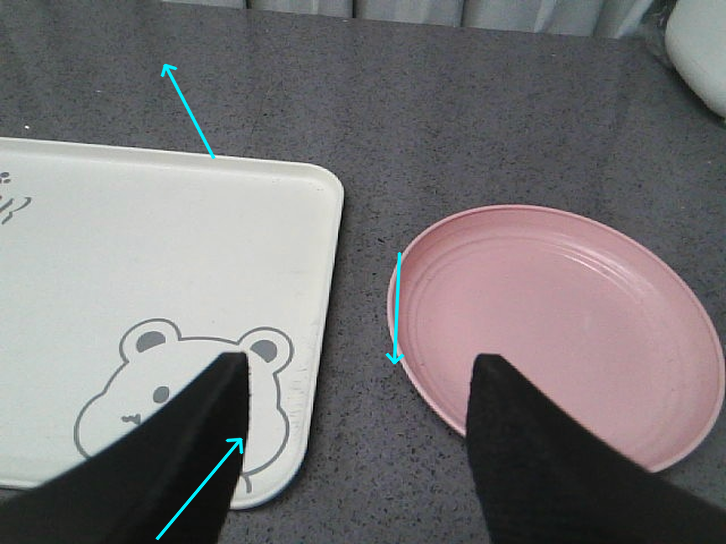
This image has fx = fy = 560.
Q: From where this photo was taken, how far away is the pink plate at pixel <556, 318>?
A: It's roughly 0.369 m from the lens.
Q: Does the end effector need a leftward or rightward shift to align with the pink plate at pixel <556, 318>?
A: right
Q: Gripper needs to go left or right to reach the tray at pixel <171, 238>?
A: Pretty sure it's left.
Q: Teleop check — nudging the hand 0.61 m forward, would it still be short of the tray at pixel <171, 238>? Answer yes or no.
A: no
